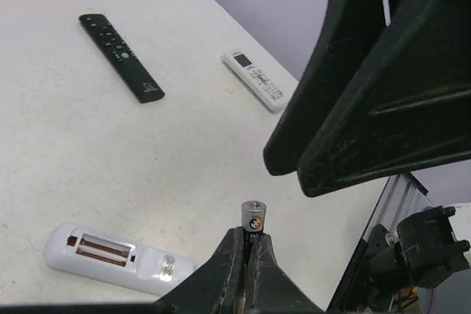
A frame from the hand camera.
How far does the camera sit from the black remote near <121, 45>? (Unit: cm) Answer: 49
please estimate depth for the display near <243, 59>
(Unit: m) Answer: 0.61
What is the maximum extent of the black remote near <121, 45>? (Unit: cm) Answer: 15
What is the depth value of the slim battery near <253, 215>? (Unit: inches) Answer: 6
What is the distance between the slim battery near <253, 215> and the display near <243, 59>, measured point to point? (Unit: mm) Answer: 534
